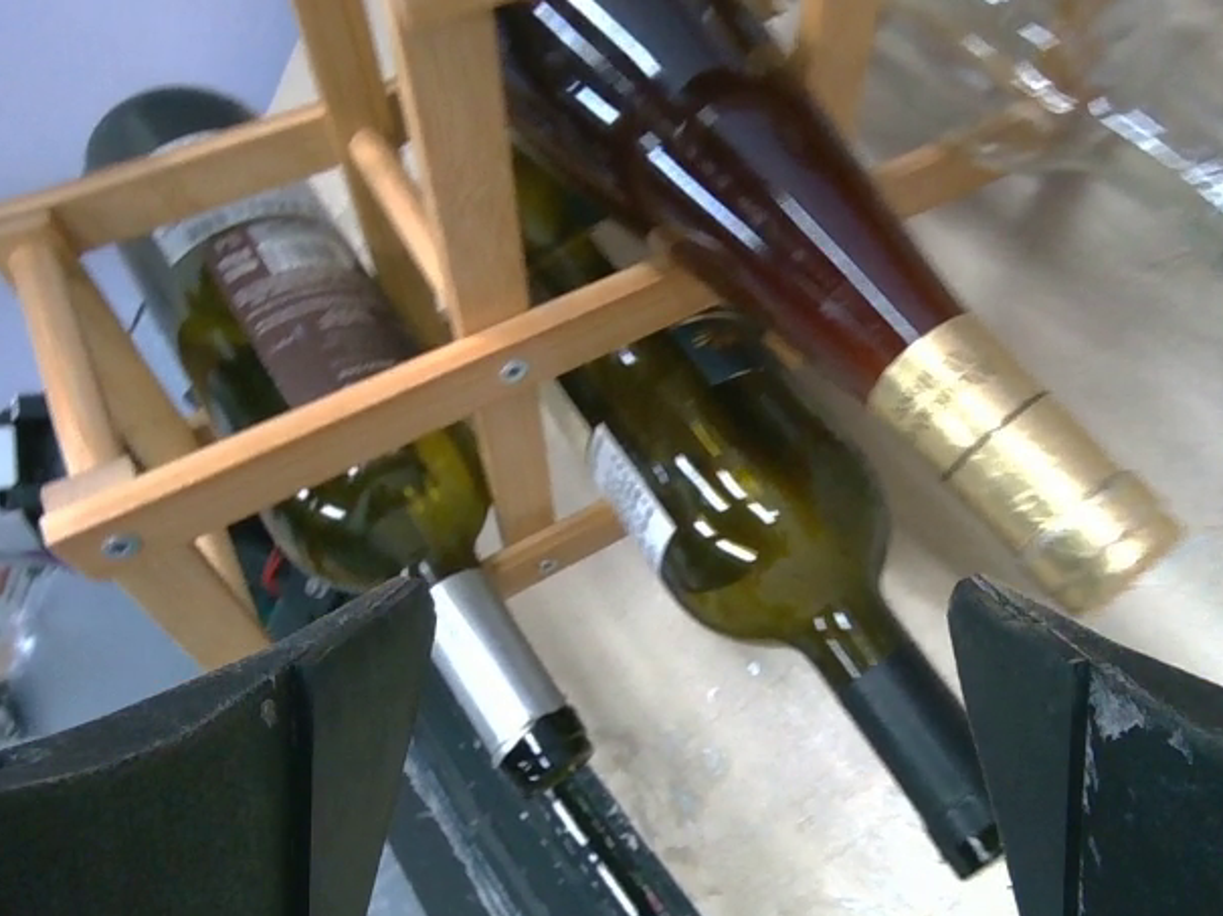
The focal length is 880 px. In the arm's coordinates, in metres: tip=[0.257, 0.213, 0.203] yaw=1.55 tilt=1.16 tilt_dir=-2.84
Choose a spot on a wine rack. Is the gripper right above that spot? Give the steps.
Wine rack: pixel (162, 486)
Where the gripper would land: (1023, 612)
Offset right in the picture ≈ -0.130 m
Offset up in the picture ≈ 0.026 m
Picture right, in the arm's axes = (cos(yaw), sin(yaw)) = (cos(1.55), sin(1.55)) = (0.021, 1.000)
Picture up, in the arm's axes = (-sin(yaw), cos(yaw)) = (-1.000, 0.021)
Move = offset right × picture right + offset up × picture up = -0.130 × (0.021, 1.000) + 0.026 × (-1.000, 0.021) = (-0.029, -0.129) m
Goal = tip + move = (0.257, 0.213) + (-0.029, -0.129) = (0.228, 0.084) m
Distance to move = √((-0.029)² + (-0.129)²) = 0.132 m
Lined up (within 0.02 m)? 0.132 ≥ 0.02, so no
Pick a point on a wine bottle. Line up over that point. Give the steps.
Wine bottle: pixel (662, 106)
Where the gripper would land: (1023, 612)
Offset right in the picture ≈ -0.030 m
Offset up in the picture ≈ 0.116 m
Picture right, in the arm's axes = (cos(yaw), sin(yaw)) = (cos(1.55), sin(1.55)) = (0.021, 1.000)
Picture up, in the arm's axes = (-sin(yaw), cos(yaw)) = (-1.000, 0.021)
Move = offset right × picture right + offset up × picture up = -0.030 × (0.021, 1.000) + 0.116 × (-1.000, 0.021) = (-0.117, -0.028) m
Goal = tip + move = (0.257, 0.213) + (-0.117, -0.028) = (0.140, 0.185) m
Distance to move = √((-0.117)² + (-0.028)²) = 0.120 m
Lined up already (within 0.02 m)? 0.120 ≥ 0.02, so no
